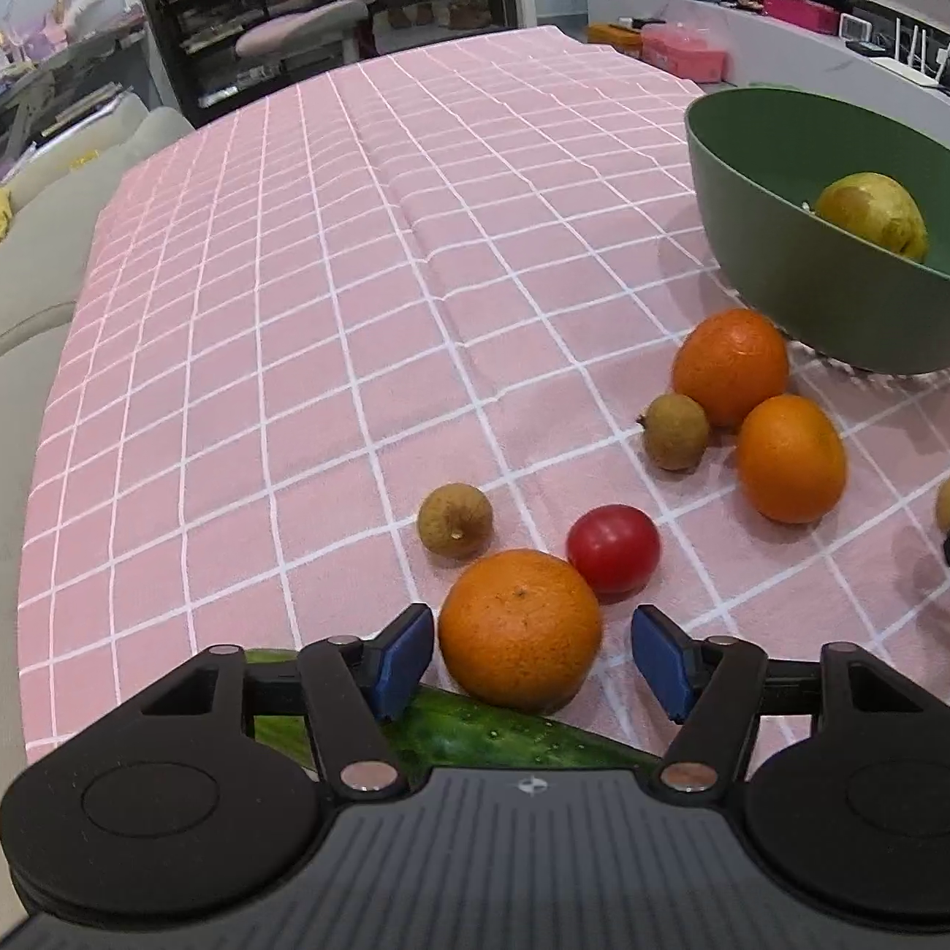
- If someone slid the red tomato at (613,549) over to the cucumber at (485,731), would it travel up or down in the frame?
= down
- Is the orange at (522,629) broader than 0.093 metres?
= no
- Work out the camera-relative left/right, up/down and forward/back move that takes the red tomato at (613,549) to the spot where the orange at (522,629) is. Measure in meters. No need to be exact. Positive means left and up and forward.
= 0.03, -0.02, -0.03
